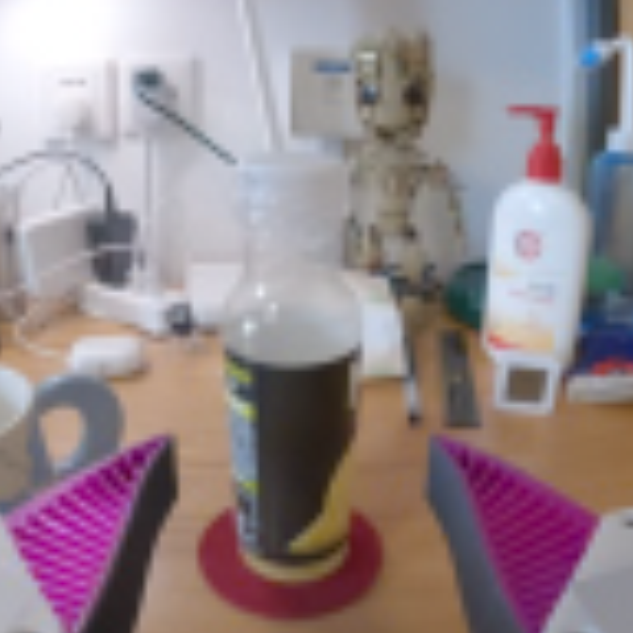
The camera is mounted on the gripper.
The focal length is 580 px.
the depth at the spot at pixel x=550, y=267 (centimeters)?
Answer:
39.0 cm
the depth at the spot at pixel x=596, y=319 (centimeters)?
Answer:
45.0 cm
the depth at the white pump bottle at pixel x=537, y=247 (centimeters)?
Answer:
39.0 cm
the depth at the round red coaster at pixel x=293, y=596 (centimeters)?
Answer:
24.4 cm
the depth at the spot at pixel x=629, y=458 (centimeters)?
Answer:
31.9 cm
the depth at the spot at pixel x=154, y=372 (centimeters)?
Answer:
44.3 cm
